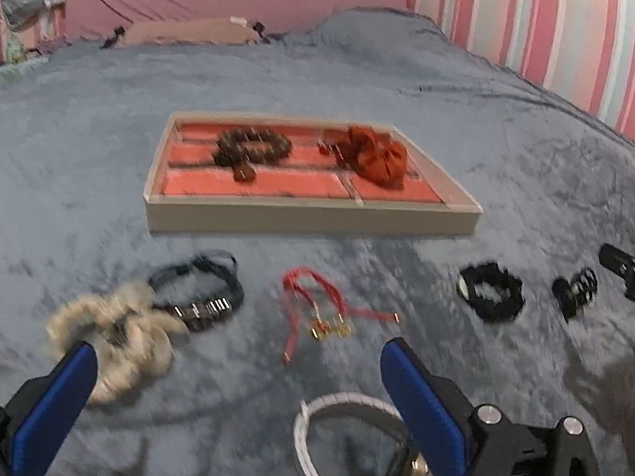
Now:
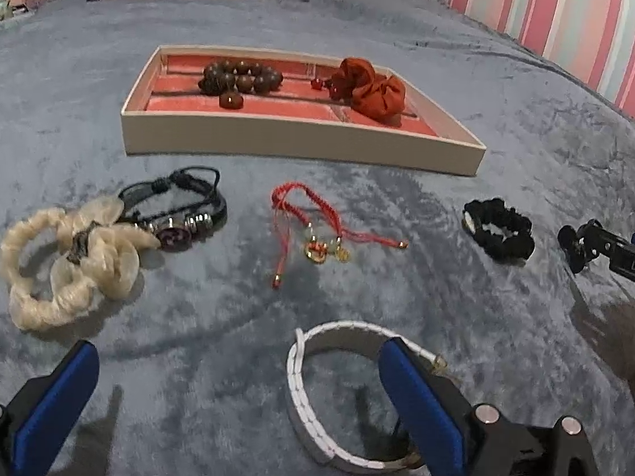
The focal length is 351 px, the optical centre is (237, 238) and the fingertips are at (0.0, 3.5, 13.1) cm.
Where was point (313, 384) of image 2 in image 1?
[316, 444]
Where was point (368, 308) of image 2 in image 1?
[365, 379]
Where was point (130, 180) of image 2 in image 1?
[156, 262]
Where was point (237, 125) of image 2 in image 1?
[251, 209]
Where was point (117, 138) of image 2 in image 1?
[140, 216]
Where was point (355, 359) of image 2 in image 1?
[352, 422]
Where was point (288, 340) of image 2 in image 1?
[296, 410]
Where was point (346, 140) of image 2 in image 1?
[350, 217]
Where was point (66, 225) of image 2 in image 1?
[105, 312]
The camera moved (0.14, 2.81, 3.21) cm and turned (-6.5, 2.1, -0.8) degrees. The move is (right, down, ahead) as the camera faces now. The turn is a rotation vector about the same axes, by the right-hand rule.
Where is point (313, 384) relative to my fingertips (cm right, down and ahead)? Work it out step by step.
Same point in image 1: (316, 444)
Lens distortion: too large to triangulate
Depth by eye ≈ 14.1 cm
Right of the camera ≈ 3.3 cm
Down from the camera ≈ 6.4 cm
Offset = (right, down, depth) - fingertips = (3.3, 6.4, 14.1) - (0.0, 3.5, 13.1) = (3.3, 2.9, 1.0) cm
Between the fingers? no
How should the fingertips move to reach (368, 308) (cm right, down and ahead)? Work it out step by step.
Same point in image 1: (365, 379)
Lens distortion: too large to triangulate
Depth by eye ≈ 17.1 cm
Right of the camera ≈ 6.8 cm
Down from the camera ≈ 3.6 cm
Offset = (right, down, depth) - fingertips = (6.8, 3.6, 17.1) - (0.0, 3.5, 13.1) = (6.8, 0.1, 4.0) cm
Between the fingers? no
